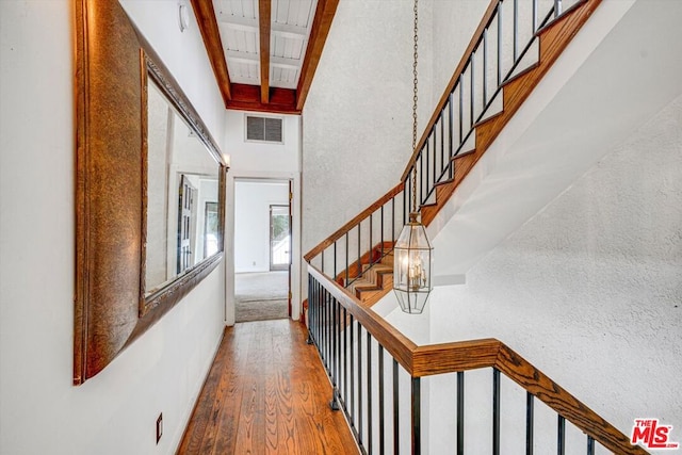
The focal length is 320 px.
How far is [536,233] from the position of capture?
2271 mm

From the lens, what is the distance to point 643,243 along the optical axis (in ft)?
5.33

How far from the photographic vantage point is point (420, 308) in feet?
7.01

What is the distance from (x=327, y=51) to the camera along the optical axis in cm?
359

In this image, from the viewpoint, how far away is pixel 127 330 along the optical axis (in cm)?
111

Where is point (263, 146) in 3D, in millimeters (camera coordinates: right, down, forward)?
(-1050, -1100, 4336)

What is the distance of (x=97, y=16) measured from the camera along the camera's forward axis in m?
0.89

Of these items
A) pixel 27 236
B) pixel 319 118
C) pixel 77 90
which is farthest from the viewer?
pixel 319 118

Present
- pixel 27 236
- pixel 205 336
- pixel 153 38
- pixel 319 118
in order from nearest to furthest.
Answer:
pixel 27 236, pixel 153 38, pixel 205 336, pixel 319 118

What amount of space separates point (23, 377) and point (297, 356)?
2669mm

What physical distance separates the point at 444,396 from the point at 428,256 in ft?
6.55

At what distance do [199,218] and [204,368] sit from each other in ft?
4.07

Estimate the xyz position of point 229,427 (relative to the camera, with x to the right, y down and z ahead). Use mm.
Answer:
(-721, 1297, 2066)

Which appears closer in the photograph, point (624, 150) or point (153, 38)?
point (153, 38)

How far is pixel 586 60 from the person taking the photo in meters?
1.28

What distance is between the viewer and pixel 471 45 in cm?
213

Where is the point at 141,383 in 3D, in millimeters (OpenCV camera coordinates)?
(-853, 665, 1363)

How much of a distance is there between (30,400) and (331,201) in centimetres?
367

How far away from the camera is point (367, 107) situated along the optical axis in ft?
14.3

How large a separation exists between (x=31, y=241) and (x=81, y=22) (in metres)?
0.60

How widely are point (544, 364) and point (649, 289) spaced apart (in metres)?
0.87

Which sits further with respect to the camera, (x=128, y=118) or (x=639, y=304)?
(x=639, y=304)

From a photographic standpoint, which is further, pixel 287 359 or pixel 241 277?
pixel 241 277
